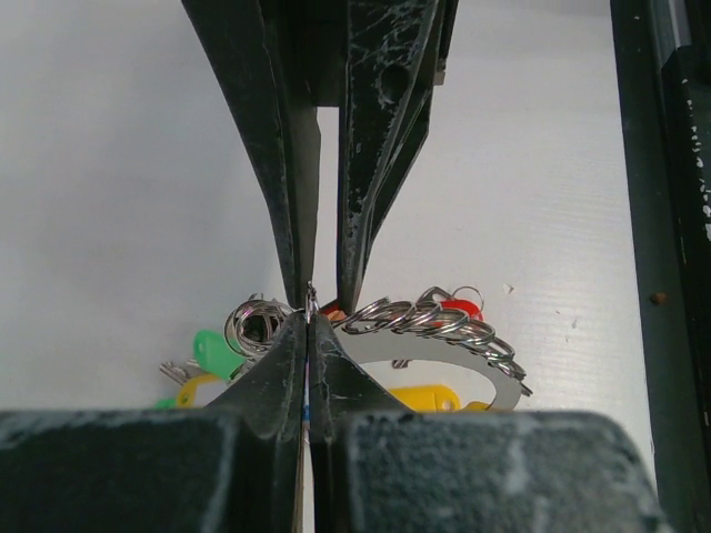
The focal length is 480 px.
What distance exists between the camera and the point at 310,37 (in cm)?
13.9

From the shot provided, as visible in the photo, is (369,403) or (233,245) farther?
(233,245)

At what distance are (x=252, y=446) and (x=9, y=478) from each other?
1.8cm

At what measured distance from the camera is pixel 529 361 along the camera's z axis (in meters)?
0.264

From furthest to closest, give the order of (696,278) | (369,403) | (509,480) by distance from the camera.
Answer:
(696,278) > (369,403) > (509,480)

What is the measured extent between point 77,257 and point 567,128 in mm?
329

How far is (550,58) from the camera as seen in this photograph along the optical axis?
35.6 centimetres

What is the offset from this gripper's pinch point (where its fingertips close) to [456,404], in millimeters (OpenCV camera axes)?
(66, 52, 101)

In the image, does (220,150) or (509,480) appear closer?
(509,480)

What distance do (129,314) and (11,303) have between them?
78 millimetres

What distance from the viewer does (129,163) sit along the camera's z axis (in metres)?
0.319

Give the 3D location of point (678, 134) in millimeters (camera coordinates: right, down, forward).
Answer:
(211, -86, 332)

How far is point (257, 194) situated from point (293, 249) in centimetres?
16.7

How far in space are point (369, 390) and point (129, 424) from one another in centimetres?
6.1

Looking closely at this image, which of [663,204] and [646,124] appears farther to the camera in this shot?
[646,124]

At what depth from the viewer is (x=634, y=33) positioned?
379mm

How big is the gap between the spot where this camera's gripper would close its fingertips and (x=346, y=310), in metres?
0.017

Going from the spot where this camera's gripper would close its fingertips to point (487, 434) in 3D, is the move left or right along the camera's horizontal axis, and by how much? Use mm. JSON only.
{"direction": "right", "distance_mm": 24}

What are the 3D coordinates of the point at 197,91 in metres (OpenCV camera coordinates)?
(-0.117, -0.129, 0.345)

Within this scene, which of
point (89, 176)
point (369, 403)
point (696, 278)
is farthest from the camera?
point (89, 176)

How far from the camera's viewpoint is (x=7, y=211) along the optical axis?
0.303 metres

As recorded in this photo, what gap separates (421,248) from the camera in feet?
0.958

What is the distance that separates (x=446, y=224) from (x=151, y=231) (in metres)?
0.185

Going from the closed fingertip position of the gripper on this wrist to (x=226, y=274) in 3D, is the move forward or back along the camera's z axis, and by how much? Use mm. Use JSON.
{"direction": "forward", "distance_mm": 136}

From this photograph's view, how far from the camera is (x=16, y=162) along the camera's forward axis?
12.60 inches

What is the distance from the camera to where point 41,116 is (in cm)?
33.8

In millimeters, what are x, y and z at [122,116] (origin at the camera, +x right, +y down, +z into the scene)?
(-170, -110, 337)
